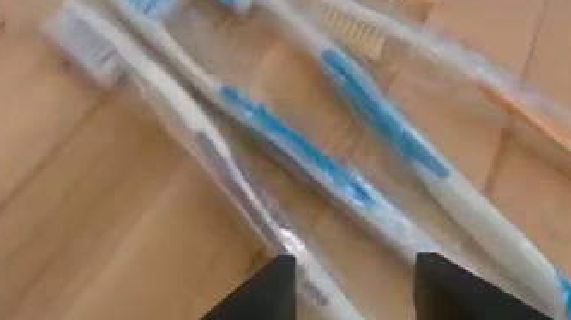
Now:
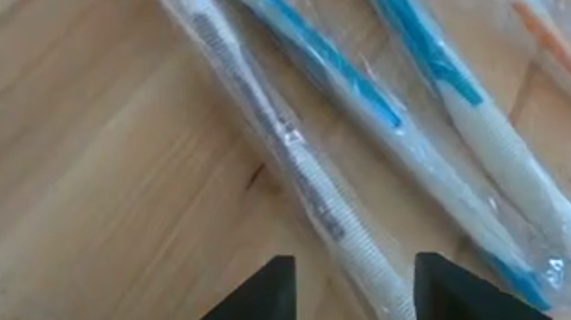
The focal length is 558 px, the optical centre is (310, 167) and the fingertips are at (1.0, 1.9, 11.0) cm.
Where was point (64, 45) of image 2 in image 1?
[92, 174]
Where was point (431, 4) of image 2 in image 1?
[399, 96]
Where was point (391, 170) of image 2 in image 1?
[373, 244]
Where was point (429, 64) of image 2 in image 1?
[400, 148]
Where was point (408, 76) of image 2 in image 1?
[385, 162]
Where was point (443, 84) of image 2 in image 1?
[416, 164]
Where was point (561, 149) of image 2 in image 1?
[539, 207]
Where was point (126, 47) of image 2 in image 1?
[139, 170]
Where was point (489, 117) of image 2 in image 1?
[458, 186]
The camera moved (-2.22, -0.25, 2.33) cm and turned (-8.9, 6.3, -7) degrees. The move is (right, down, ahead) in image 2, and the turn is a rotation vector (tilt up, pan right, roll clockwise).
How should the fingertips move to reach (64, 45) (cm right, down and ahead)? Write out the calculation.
Match in image 1: (92, 174)
Lens distortion: small
With the camera's turn undone = (92, 174) rotated by (8.9, -6.3, 7) degrees = (20, 52)
Shift in x = 20 - 64 = -44 px
Pixels from centre = 20 - 310 = -290 px
Depth = (focal length * move right - pixels from centre * move ahead) / shift = (558 * (-2.22) - (-290) * 2.33) / (-44) = (-1238.76 - (-675.7)) / (-44) = -563.06 / (-44) = 12.8 cm
Right of the camera = (x - centre x) * depth / focal length = (64 - 310) * 12.8 / 558 = -5.6 cm
Down from the camera = (y - centre y) * depth / focal length = (45 - 167) * 12.8 / 558 = -2.8 cm
Offset = (right, down, depth) - fingertips = (-5.6, -2.8, 12.8) - (1.0, 1.9, 11.0) = (-6.6, -4.7, 1.8) cm
Between the fingers? no
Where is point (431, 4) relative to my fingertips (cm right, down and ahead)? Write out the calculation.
Match in image 1: (399, 96)
Lens distortion: small
With the camera's turn undone = (399, 96) rotated by (8.9, -6.3, 7) degrees = (352, 15)
Shift in x = 352 - 431 = -79 px
Pixels from centre = 352 - 310 = 42 px
Depth = (focal length * move right - pixels from centre * move ahead) / shift = (558 * (-2.22) - 42 * 2.33) / (-79) = (-1238.76 - 97.86) / (-79) = -1336.62 / (-79) = 16.9 cm
Right of the camera = (x - centre x) * depth / focal length = (431 - 310) * 16.9 / 558 = 3.7 cm
Down from the camera = (y - centre y) * depth / focal length = (4 - 167) * 16.9 / 558 = -4.9 cm
Offset = (right, down, depth) - fingertips = (3.7, -4.9, 16.9) - (1.0, 1.9, 11.0) = (2.7, -6.8, 5.9) cm
Between the fingers? no
